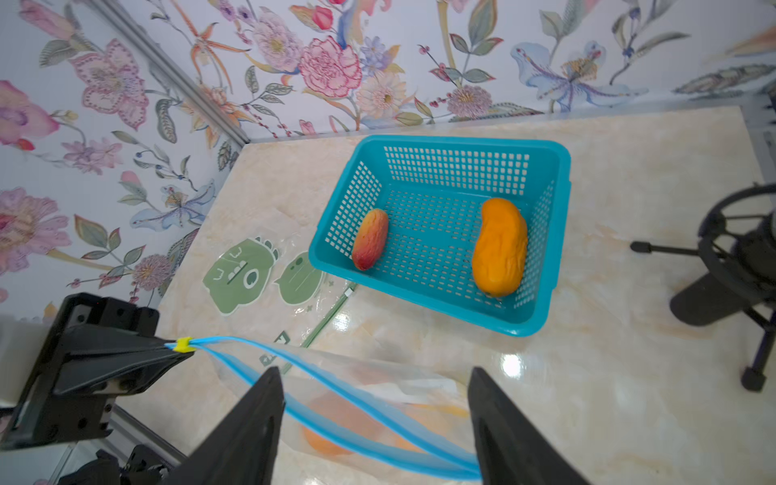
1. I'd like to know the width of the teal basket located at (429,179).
roughly 356mm
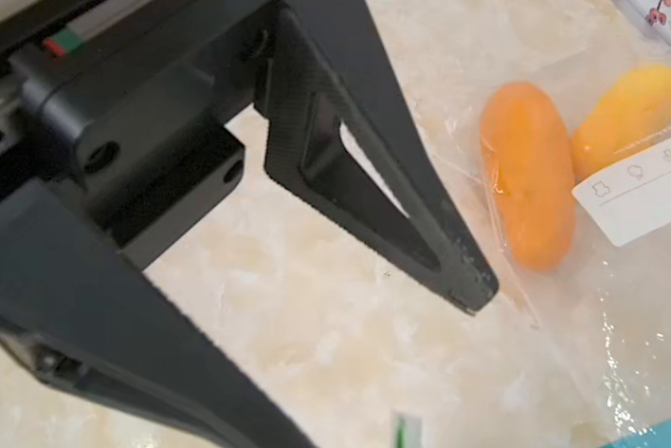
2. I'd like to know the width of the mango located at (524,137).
roughly 61mm
